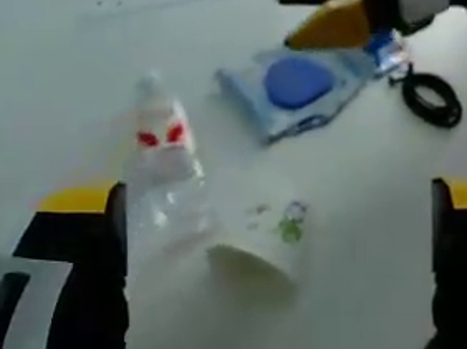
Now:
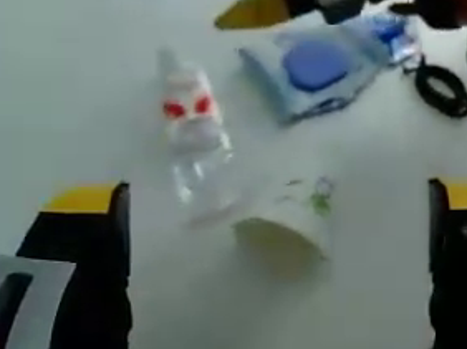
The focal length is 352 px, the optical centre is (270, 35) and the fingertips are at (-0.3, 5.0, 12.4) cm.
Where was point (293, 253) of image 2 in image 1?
[262, 280]
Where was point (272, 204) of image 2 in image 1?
[242, 231]
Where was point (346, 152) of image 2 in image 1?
[326, 171]
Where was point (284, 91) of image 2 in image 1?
[261, 112]
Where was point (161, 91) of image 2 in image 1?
[136, 121]
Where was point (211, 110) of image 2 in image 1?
[184, 139]
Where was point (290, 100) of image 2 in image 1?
[269, 119]
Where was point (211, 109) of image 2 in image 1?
[183, 138]
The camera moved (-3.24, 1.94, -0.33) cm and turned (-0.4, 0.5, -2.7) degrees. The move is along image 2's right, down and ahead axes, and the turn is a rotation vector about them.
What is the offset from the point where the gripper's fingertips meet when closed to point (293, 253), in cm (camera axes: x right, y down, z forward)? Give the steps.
Same point in image 1: (262, 280)
Lens distortion: too large to triangulate
Depth: about 24.8 cm
Right of the camera: about 1.9 cm
Down from the camera: about 17.8 cm
Offset = (right, down, depth) - fingertips = (1.9, 17.8, 24.8) - (-0.3, 5.0, 12.4) = (2.2, 12.8, 12.4) cm
Between the fingers? no
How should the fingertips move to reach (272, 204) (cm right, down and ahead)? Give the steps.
Same point in image 1: (242, 231)
Lens distortion: too large to triangulate
Depth: about 23.0 cm
Right of the camera: about 0.1 cm
Down from the camera: about 12.0 cm
Offset = (right, down, depth) - fingertips = (0.1, 12.0, 23.0) - (-0.3, 5.0, 12.4) = (0.4, 7.0, 10.6) cm
Between the fingers? no
